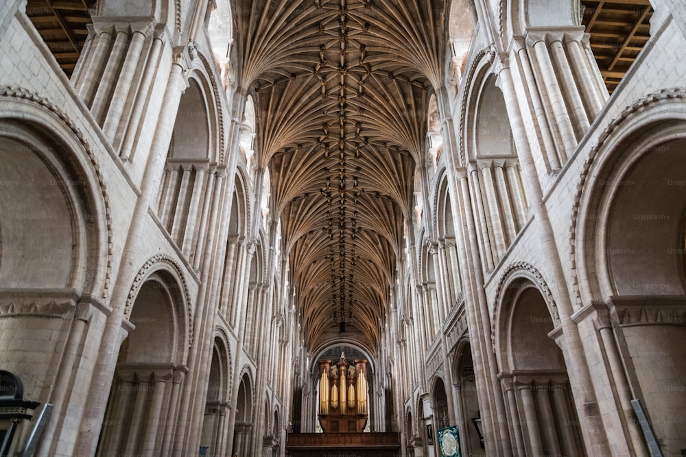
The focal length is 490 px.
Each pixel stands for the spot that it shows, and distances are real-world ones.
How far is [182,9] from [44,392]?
8.69m

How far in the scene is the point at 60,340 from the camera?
695 cm

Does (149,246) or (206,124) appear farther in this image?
(206,124)

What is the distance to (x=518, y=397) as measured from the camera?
1059cm

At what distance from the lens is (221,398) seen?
14672 mm

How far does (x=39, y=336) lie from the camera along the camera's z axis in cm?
696

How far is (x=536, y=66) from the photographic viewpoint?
9648 millimetres

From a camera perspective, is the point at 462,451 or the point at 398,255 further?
the point at 398,255

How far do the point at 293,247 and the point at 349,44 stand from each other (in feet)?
54.7

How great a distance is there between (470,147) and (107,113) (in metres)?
9.59

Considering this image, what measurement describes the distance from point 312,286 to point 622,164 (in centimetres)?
3489

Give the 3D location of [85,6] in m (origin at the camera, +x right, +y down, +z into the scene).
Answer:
(-6.61, -5.71, 12.57)

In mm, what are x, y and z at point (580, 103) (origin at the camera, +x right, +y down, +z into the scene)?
(4290, -2266, 8836)

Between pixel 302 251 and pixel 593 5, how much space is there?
24829 mm

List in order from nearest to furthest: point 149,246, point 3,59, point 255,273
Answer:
1. point 3,59
2. point 149,246
3. point 255,273

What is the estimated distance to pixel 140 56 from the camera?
9758 millimetres

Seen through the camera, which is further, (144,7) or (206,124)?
(206,124)

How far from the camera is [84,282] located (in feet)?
24.3

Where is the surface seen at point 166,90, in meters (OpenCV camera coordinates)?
(-3.73, -2.93, 10.34)

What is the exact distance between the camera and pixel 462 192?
46.3 ft

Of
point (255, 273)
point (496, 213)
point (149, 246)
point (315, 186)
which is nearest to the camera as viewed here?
point (149, 246)

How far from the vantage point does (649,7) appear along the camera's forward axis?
41.0 feet

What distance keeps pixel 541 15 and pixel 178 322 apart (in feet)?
34.0
